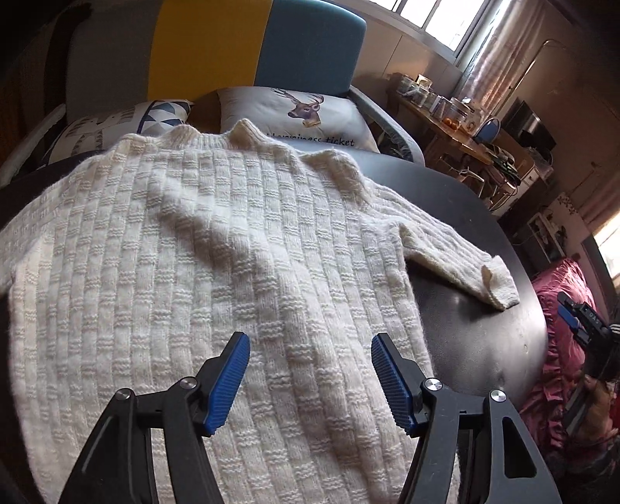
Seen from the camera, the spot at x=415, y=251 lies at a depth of 10.7 inches.
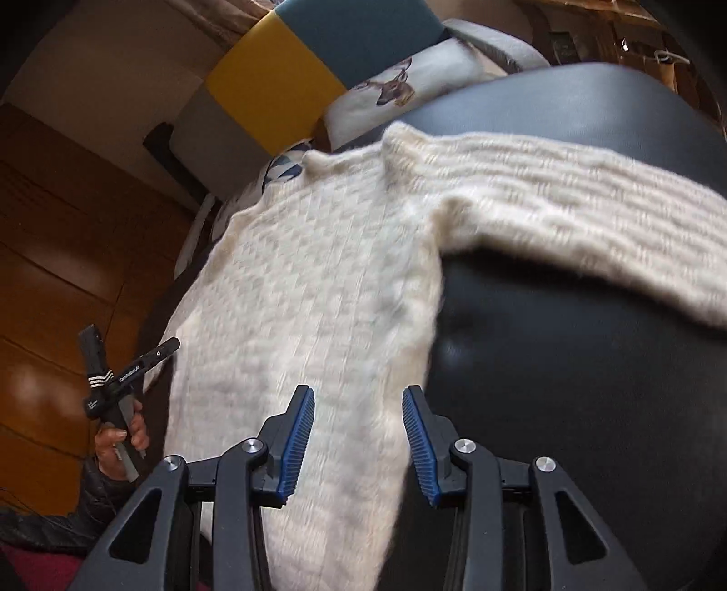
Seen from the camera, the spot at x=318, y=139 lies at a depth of 31.7 inches.
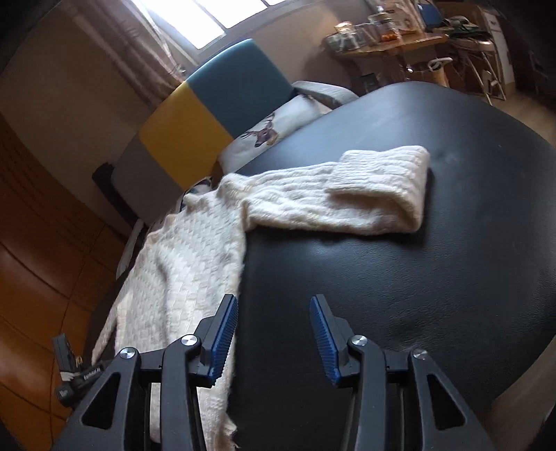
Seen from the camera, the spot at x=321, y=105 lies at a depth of 26.1 inches.
